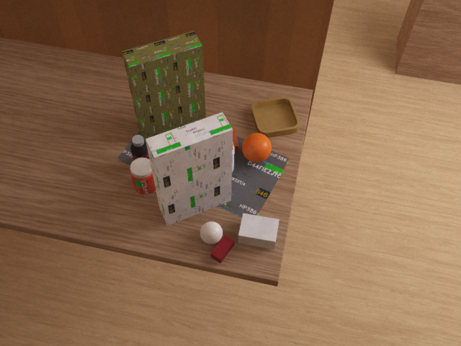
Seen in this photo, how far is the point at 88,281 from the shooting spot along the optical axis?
2124 mm

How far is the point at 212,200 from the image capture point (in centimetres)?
133.0

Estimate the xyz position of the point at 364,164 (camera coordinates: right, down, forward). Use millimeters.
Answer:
(640, -40, 2466)

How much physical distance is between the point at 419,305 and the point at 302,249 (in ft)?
1.70

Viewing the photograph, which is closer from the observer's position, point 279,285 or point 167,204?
point 167,204

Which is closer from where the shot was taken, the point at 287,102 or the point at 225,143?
the point at 225,143

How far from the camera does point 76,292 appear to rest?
2.10m

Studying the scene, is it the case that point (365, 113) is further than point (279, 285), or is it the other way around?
point (365, 113)

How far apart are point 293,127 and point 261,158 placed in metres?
0.16

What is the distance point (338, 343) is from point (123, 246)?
1084 mm

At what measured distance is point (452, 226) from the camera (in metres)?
2.28

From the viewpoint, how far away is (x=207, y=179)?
1243mm

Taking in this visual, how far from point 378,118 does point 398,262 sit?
0.80 m

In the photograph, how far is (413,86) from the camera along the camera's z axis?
2.76m

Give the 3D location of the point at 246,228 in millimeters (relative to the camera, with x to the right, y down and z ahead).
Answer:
(40, 139, 1284)

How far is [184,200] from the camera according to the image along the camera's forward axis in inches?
49.96

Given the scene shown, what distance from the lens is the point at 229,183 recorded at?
4.274ft
